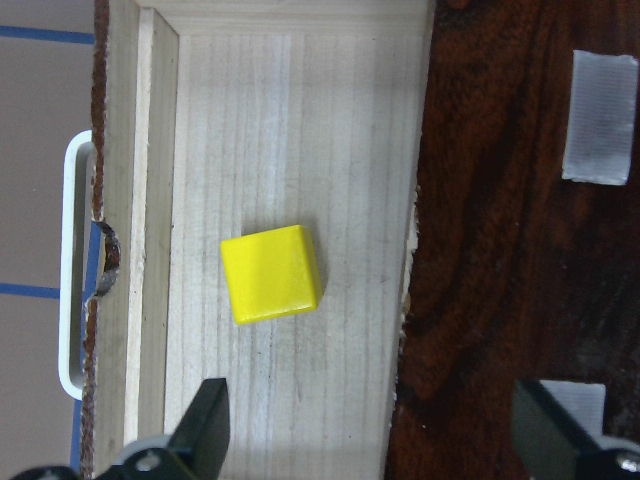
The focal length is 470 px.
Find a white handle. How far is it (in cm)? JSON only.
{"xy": [74, 187], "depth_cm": 28.4}
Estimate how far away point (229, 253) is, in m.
0.270
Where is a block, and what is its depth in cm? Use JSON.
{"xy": [272, 275], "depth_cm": 26.9}
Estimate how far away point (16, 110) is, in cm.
42.6
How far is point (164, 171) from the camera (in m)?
0.303
